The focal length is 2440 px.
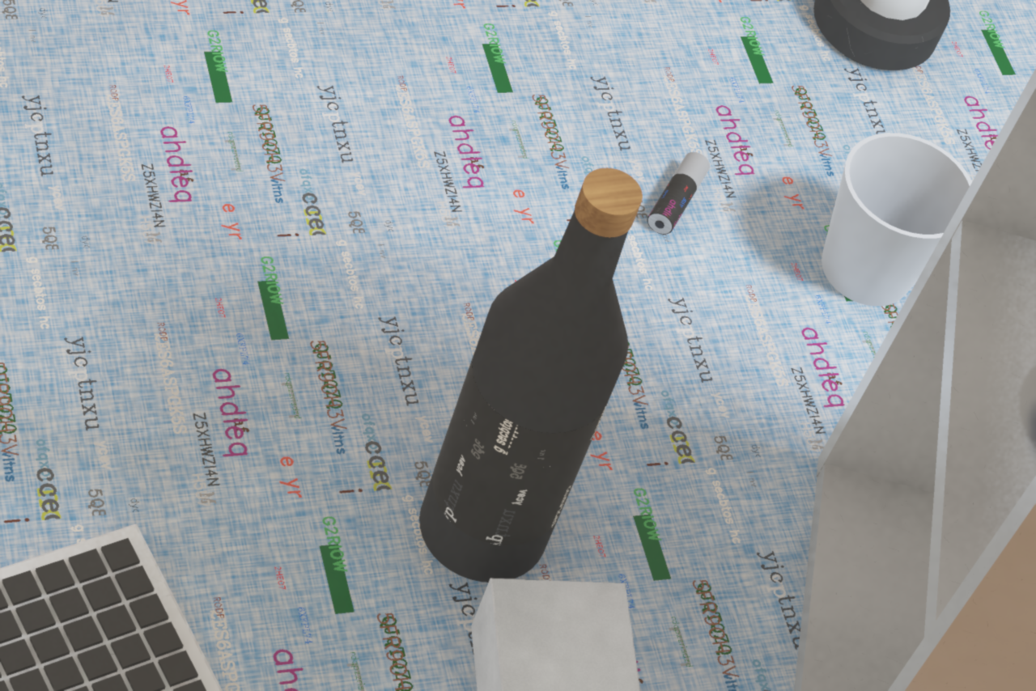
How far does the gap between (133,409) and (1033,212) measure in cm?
52.0

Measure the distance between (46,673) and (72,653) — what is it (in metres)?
0.019

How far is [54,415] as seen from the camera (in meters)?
1.396

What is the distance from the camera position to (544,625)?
1320mm

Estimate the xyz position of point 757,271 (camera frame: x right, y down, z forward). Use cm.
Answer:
(15.5, -4.8, 158.4)

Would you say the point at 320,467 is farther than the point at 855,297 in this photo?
No

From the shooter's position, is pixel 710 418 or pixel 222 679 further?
pixel 710 418

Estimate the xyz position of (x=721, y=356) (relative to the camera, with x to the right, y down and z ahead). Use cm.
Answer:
(12.8, 0.7, 153.3)

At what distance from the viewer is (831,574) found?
1431 mm

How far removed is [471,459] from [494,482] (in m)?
0.017

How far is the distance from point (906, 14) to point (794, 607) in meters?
0.487

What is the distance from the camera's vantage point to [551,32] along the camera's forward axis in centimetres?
167.5

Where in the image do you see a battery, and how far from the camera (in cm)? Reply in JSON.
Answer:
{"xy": [678, 192], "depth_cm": 158.5}

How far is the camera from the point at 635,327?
1532 mm

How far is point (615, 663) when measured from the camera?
1316 mm

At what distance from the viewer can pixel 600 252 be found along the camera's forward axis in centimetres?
119.7

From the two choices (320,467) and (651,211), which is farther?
(651,211)

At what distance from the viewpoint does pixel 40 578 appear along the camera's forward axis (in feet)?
4.303
